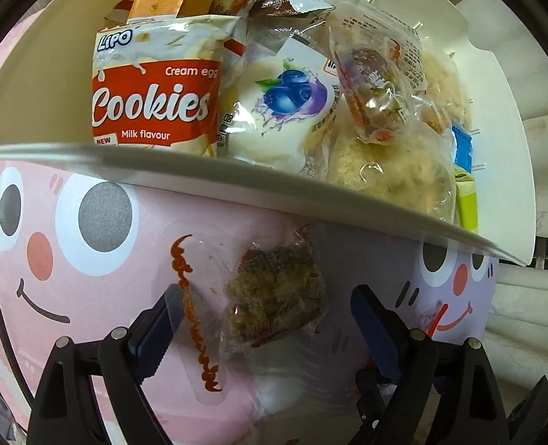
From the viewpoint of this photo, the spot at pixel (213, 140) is 3.4in away.
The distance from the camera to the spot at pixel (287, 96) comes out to 3.4in.
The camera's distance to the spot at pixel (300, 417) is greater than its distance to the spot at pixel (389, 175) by 1.0in.
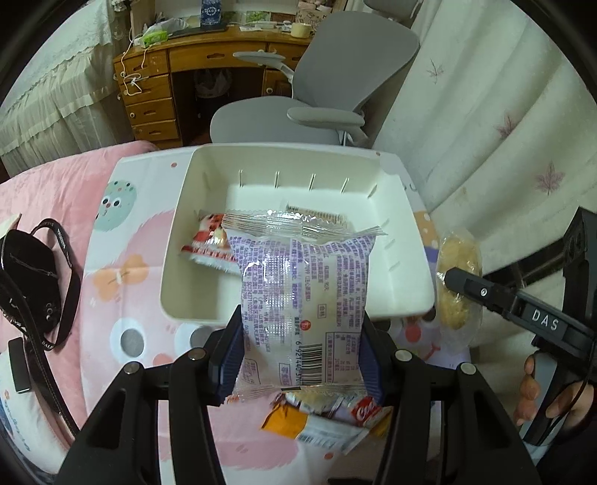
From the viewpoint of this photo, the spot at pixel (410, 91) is 17.0in away.
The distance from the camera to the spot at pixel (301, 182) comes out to 15.0in.
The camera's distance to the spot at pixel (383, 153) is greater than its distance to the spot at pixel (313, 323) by 15.7in.
